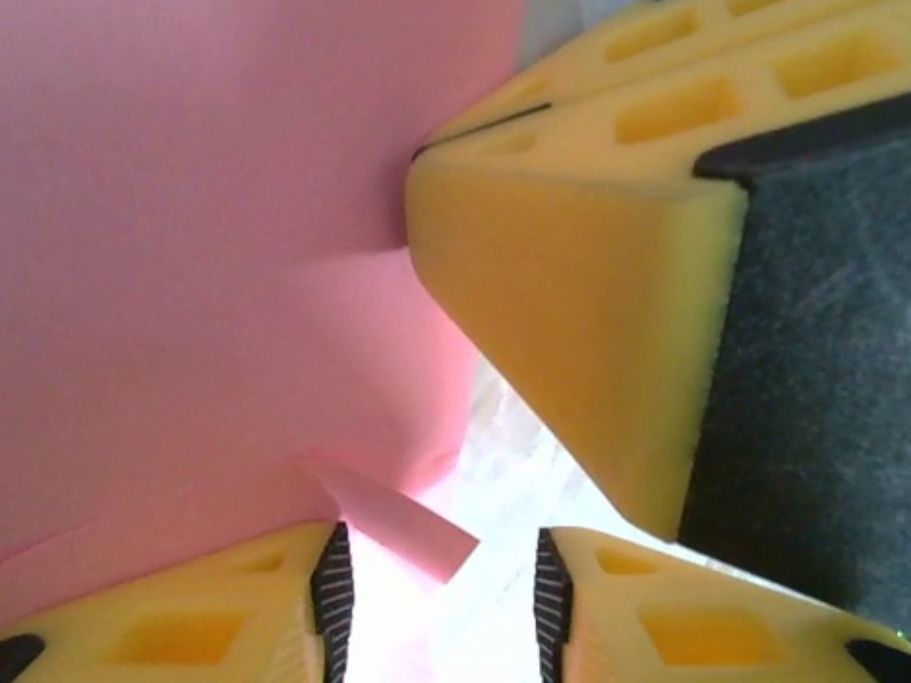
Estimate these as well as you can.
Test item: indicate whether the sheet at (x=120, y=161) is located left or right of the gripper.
left
